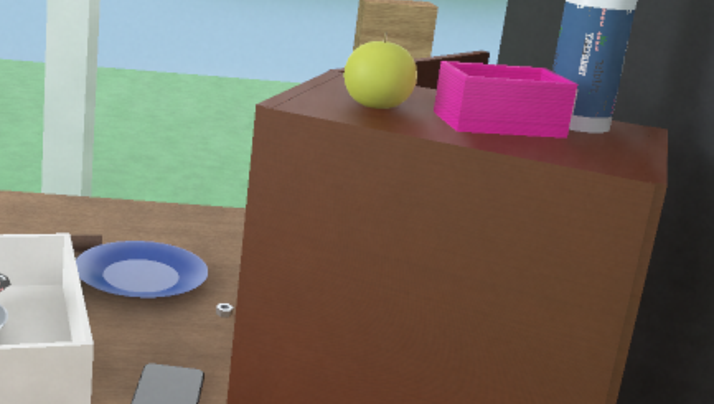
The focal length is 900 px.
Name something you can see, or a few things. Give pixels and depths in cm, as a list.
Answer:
- plate (140,269): 127.9 cm
- bin (505,99): 86.4 cm
- bottle (597,27): 89.1 cm

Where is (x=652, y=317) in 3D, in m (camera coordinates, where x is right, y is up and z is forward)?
(0.313, -0.122, 1.040)

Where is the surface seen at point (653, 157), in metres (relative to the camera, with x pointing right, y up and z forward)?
(0.263, 0.041, 0.860)

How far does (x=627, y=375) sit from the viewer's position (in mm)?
1087

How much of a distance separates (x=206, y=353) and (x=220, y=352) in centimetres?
1.7

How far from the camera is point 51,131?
2813mm

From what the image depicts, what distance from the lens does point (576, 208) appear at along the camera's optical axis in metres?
0.803

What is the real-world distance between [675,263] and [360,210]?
35.5 centimetres

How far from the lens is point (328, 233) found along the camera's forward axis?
0.880m

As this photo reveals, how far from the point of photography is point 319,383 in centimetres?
93.0

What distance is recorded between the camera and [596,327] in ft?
2.716

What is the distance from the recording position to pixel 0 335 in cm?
105.3

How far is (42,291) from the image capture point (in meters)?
1.175

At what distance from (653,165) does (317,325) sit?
34.3 centimetres
